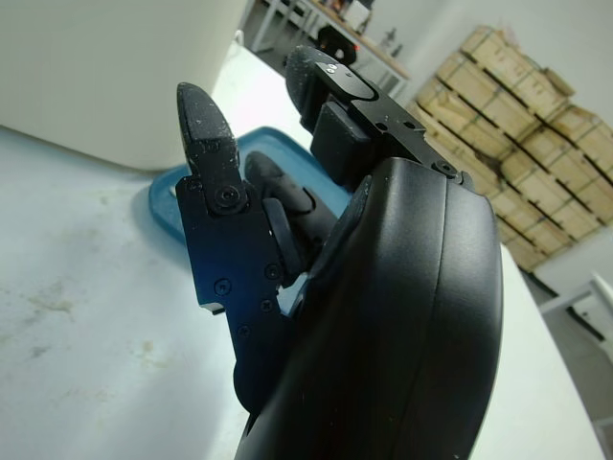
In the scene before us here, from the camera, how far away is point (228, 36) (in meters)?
0.179

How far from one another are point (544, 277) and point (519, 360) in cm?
331.7

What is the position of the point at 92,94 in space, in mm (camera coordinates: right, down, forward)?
(-120, -78, 167)

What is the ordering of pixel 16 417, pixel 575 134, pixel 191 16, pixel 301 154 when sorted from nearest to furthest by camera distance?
pixel 16 417, pixel 191 16, pixel 301 154, pixel 575 134

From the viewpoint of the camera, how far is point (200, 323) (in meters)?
0.175

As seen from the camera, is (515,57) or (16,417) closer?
(16,417)

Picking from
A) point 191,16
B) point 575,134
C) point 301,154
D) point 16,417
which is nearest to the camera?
point 16,417

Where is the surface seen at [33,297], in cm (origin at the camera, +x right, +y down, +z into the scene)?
(-12.7, 3.4, 13.6)

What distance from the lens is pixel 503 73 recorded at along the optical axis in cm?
256.5

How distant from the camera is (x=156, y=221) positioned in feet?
0.649

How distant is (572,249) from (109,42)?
371.3cm

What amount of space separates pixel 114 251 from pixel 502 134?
3376 mm

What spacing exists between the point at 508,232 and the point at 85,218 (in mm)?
3478

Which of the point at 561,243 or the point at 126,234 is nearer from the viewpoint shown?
the point at 126,234

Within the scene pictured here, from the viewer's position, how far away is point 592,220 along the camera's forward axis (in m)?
2.526

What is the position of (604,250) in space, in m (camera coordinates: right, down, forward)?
(2.809, 0.220, 2.552)

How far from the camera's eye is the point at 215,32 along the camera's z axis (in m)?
0.168

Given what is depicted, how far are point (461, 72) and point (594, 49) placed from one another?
3.789 feet

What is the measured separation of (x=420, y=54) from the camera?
3.067 m

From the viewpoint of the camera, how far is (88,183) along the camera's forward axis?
0.190m

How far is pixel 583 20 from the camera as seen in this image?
240.8cm

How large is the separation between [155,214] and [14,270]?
0.078 meters
